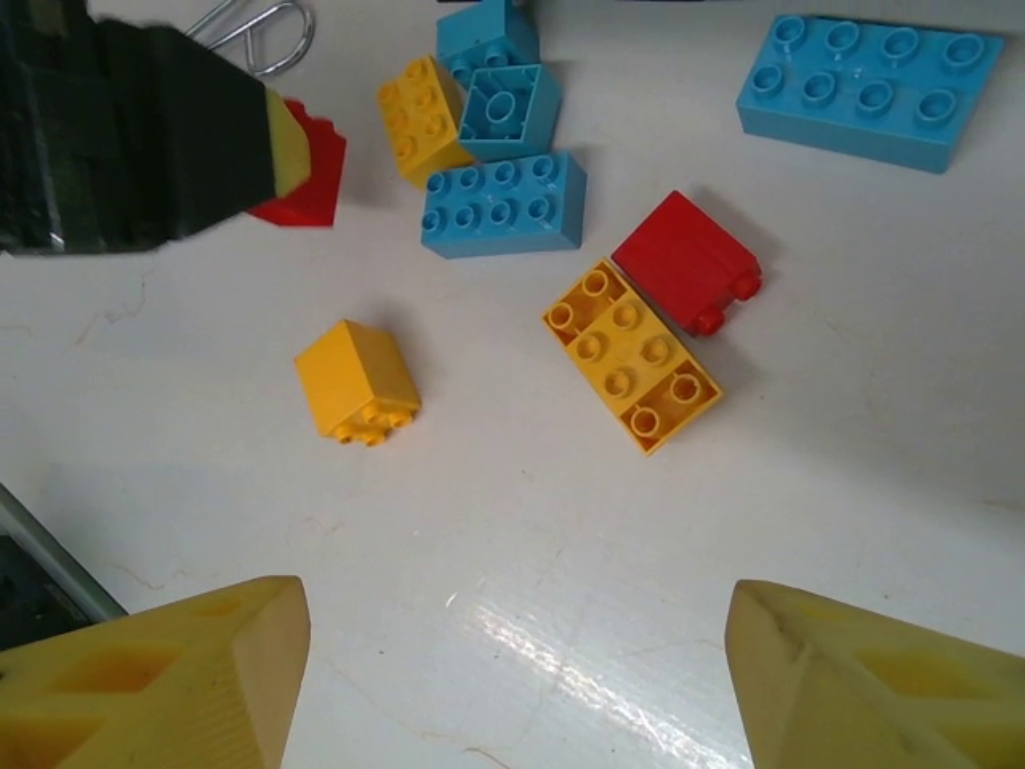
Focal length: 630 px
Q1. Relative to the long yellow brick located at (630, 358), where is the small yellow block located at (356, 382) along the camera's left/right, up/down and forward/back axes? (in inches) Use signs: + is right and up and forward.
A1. -3.9, -0.3, +1.5

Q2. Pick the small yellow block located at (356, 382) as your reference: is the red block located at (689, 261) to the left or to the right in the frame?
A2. right

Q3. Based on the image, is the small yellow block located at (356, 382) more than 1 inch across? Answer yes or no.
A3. Yes.

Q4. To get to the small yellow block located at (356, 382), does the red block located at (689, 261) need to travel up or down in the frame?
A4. down

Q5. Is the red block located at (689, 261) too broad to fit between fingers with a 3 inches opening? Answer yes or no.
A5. No.

